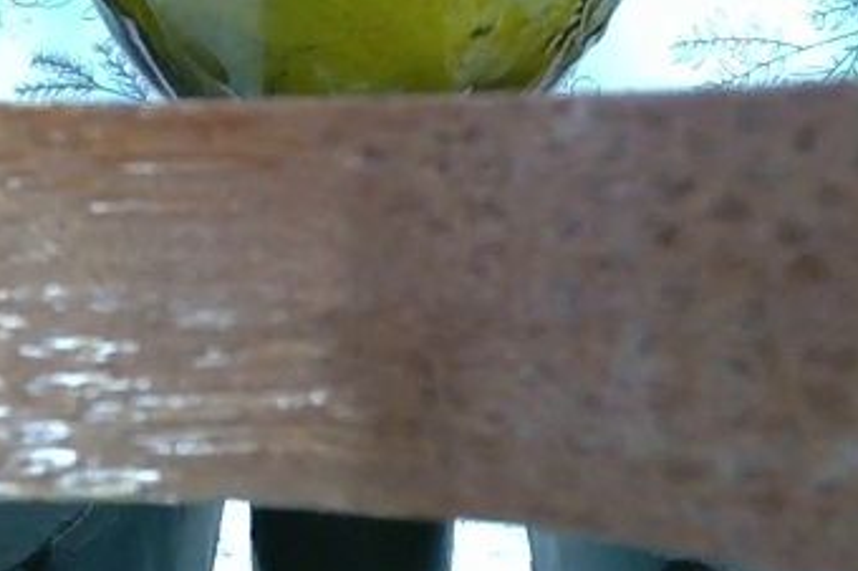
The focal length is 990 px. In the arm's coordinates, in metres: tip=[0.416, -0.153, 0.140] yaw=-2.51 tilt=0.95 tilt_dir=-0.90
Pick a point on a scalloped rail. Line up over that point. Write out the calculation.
Scalloped rail: at (89, 299)
Spot straight below the gripper: (369, 374)
Error right in the picture ≈ -0.011 m
Error up in the picture ≈ 0.008 m
Picture right, in the arm's axes = (cos(yaw), sin(yaw)) = (cos(-2.51), sin(-2.51)) = (-0.807, -0.590)
Picture up, in the arm's axes = (-sin(yaw), cos(yaw)) = (0.590, -0.807)
Move = error right × picture right + error up × picture up = -0.011 × (-0.807, -0.590) + 0.008 × (0.590, -0.807) = (0.014, 0.000) m
Goal = tip + move = (0.416, -0.153) + (0.014, 0.000) = (0.430, -0.153) m
Length of the move = √(0.014² + 0.000²) = 0.014 m
Lined up to begin with (within 0.02 m)? 0.014 < 0.02, so yes
